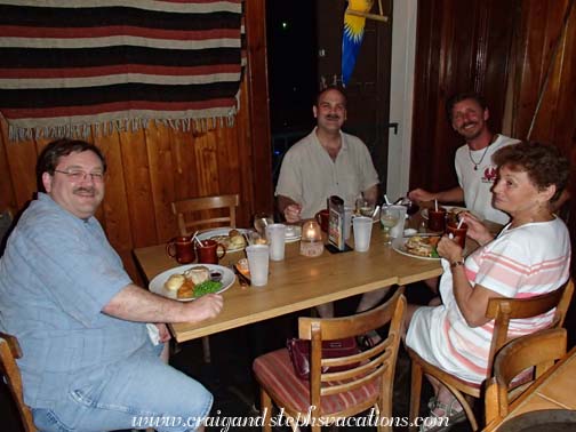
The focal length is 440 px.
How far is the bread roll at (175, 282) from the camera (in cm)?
158.1
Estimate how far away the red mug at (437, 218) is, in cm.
208.6
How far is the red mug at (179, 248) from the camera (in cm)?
180.9
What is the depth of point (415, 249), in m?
1.873
